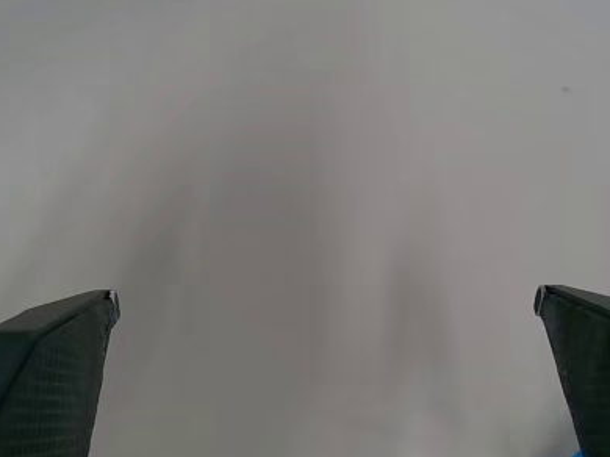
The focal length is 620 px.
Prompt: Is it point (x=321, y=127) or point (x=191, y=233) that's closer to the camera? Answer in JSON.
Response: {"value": "point (x=191, y=233)"}

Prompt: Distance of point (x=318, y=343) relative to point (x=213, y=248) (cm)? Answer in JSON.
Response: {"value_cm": 4.8}

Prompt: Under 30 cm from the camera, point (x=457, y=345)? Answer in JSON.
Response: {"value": true}

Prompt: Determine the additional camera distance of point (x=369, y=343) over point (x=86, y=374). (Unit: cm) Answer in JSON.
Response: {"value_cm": 9.4}

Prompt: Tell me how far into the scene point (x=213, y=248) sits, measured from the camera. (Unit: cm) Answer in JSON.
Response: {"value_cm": 20.1}

